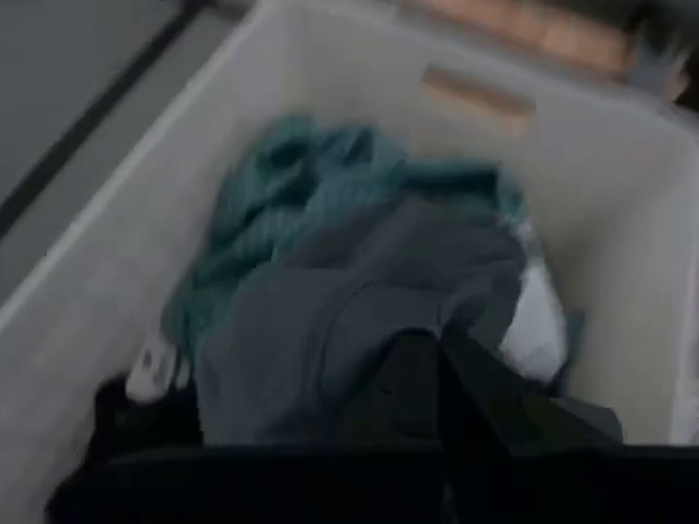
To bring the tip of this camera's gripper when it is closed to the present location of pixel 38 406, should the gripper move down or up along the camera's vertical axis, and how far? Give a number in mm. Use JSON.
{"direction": "down", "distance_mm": 51}

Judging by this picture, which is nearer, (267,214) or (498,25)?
(267,214)

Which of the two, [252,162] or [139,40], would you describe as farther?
[139,40]

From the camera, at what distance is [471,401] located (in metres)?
0.074

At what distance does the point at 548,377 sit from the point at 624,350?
4.8cm

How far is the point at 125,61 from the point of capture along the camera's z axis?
0.582 metres

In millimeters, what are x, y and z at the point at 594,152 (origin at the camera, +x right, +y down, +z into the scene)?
(160, -72, 293)

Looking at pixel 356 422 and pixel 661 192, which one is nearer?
pixel 356 422

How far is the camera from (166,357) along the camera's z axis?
0.310 m

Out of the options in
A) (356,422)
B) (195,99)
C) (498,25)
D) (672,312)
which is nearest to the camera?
(356,422)

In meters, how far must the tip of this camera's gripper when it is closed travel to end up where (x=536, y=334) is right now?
0.193

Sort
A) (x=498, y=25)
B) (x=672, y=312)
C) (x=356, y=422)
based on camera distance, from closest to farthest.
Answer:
(x=356, y=422) < (x=672, y=312) < (x=498, y=25)

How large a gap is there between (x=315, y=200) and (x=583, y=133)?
0.175m

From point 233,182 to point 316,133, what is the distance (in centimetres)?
6.4

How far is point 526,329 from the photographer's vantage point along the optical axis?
0.897 ft

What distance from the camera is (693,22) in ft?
1.863

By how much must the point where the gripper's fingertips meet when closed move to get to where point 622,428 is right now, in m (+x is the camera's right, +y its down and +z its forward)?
(0.118, 0.066, 0.119)

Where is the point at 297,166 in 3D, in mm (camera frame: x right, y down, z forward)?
(-32, -61, 307)

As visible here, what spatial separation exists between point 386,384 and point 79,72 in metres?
0.638

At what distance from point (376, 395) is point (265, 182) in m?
0.252

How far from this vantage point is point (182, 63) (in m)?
0.575

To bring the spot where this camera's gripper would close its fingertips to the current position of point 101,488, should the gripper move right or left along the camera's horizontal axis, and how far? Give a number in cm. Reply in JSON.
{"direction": "left", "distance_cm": 4.1}

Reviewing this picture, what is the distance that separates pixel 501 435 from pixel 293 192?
0.842 ft

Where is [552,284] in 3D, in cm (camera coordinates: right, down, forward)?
(17.5, 1.9, 38.9)

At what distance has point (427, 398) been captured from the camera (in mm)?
69

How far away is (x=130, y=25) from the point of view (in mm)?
607

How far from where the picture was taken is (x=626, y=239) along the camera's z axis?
12.09 inches
